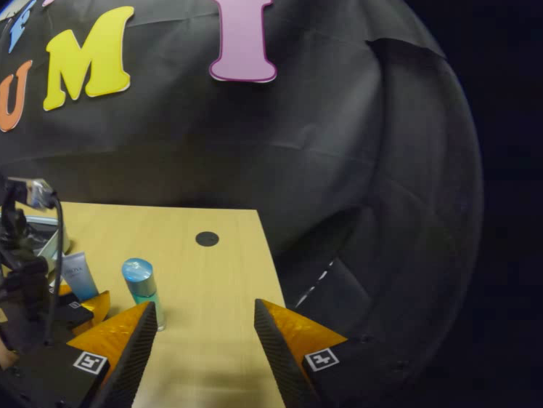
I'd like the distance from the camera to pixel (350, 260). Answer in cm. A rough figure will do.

Estimated at 85 cm.

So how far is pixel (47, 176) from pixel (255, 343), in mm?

Straight line: 811 mm.

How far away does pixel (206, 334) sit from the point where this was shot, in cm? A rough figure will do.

32 cm from the camera.

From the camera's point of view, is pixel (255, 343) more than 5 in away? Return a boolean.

true

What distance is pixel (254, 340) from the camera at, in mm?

331 mm from the camera.

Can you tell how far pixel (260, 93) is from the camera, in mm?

570 mm or so.

